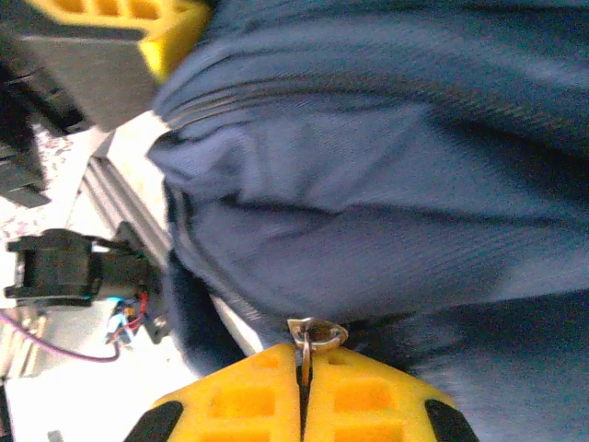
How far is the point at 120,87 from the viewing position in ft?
0.460

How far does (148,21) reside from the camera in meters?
0.130

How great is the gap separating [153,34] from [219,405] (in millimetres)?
123

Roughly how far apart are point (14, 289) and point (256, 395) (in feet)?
1.321

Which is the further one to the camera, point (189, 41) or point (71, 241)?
point (71, 241)

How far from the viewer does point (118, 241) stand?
0.535 metres

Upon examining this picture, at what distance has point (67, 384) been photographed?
62.0cm

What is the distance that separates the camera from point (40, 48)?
0.114 m

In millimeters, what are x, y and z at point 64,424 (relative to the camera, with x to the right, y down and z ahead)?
(-388, 336, 605)

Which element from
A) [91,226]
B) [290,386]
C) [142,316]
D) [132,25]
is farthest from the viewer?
[91,226]

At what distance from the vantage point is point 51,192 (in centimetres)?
66.8

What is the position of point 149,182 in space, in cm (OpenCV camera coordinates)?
(-21.0, -6.1, 52.3)

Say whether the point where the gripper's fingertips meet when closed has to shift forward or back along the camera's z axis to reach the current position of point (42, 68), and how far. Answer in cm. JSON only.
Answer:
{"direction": "forward", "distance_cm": 3.2}

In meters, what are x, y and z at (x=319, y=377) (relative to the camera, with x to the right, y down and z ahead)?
(0.005, 0.030, 0.072)

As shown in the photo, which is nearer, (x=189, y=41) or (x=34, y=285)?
(x=189, y=41)

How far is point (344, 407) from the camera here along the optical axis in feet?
0.229

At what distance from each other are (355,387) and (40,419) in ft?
2.785

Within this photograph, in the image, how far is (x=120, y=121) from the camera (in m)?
0.158

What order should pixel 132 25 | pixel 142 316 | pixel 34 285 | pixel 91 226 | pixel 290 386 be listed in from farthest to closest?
pixel 91 226, pixel 142 316, pixel 34 285, pixel 132 25, pixel 290 386

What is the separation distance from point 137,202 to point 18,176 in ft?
1.423

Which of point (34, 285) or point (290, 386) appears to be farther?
point (34, 285)

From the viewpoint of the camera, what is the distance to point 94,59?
12.4 centimetres

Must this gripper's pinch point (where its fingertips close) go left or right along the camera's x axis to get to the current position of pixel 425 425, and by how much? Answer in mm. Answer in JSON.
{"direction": "right", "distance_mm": 20}

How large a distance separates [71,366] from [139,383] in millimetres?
234

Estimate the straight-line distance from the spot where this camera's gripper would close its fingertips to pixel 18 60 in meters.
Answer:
0.131

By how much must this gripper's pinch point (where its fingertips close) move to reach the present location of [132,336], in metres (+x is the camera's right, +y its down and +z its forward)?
(-0.226, 0.119, 0.406)

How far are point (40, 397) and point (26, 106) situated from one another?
2.534 ft
